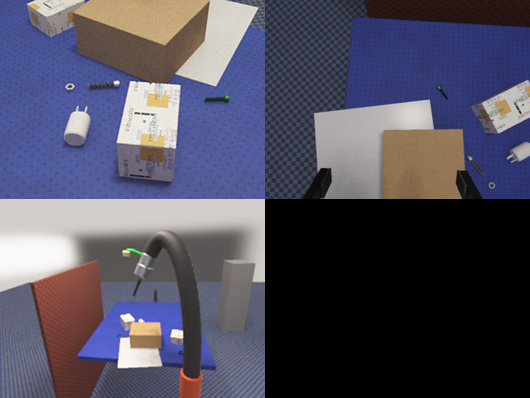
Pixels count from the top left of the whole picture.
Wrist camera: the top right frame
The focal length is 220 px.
Operator: How far should the fingers shift up or down, in the wrist frame, to be in line with the nut?
[A] up 20.1 cm [B] down 20.1 cm
Robot: B
Operator: gap between jaw tips and the plug?
[A] 8.8 cm [B] 39.6 cm [C] 18.7 cm
Robot: B
Operator: fingers to the bolt near (x=442, y=92) how far
[A] 35.3 cm [B] 16.7 cm [C] 3.7 cm [D] 7.9 cm
Robot: A
Operator: What's the approach-axis offset to the nut from the fingertips?
[A] 26.0 cm [B] 52.8 cm
Robot: A
